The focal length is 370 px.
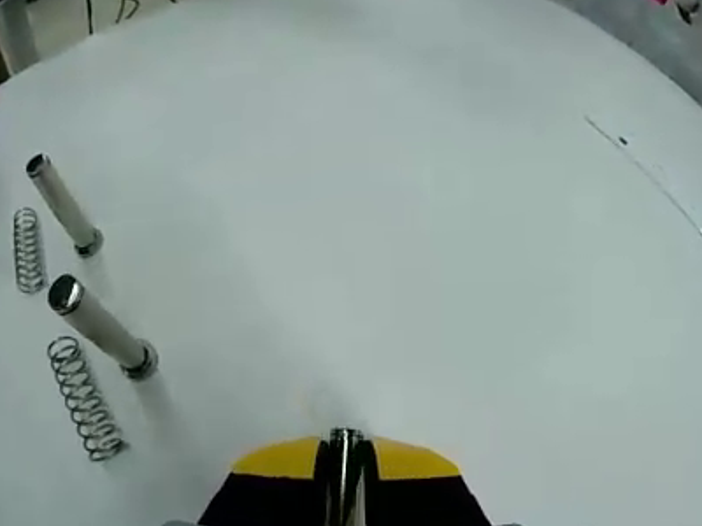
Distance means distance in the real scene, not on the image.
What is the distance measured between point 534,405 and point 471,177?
0.425 ft

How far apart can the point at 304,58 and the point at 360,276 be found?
0.692ft

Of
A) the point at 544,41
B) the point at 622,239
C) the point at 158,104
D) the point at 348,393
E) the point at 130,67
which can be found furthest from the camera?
the point at 544,41

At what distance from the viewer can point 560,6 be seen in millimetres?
642

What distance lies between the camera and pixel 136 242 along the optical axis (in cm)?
15.8

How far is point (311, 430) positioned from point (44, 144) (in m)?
0.275

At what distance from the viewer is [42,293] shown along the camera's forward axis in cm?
13.6

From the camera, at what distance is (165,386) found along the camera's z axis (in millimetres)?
123

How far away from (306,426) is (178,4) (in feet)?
1.703

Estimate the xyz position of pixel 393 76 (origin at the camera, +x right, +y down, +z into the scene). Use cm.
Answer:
(3.5, -14.7, 26.6)

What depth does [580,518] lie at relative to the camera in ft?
0.341

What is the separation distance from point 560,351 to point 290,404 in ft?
0.394

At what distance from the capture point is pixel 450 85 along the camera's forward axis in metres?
0.270

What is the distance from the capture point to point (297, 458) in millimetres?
88

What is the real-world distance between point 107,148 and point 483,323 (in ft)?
0.792

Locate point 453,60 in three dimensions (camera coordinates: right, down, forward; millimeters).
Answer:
(97, -189, 301)

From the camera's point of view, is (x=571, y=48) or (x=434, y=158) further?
(x=571, y=48)

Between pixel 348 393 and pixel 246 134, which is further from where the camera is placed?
pixel 246 134

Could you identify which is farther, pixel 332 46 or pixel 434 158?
pixel 332 46

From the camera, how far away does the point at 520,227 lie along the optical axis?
0.187 m

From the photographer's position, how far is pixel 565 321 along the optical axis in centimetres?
15.6

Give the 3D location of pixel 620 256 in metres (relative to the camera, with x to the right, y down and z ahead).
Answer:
(0.167, -0.006, 0.186)

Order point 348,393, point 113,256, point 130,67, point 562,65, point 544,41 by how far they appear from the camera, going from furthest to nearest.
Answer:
point 544,41, point 562,65, point 130,67, point 113,256, point 348,393
